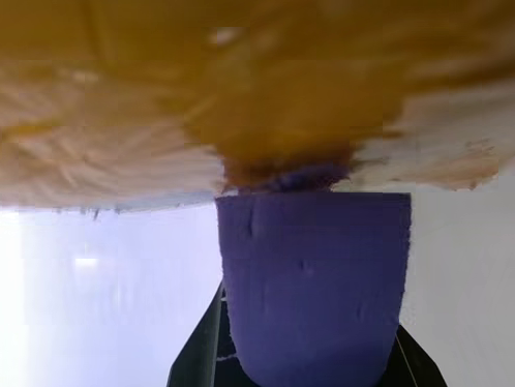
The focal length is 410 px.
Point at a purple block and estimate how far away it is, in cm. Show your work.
Location: (315, 260)
Opposite edges: (230, 315), (399, 310)
Span in the image = √((399 − 230)² + (315 − 310)²) = 169 px
Physical span ≈ 2.5 cm
Depth = focal length × physical span / span in the image = 410 × 2.5 / 169 = 6.1 cm
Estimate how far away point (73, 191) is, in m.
0.085
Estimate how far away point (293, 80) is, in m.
0.045
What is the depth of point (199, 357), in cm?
6.3
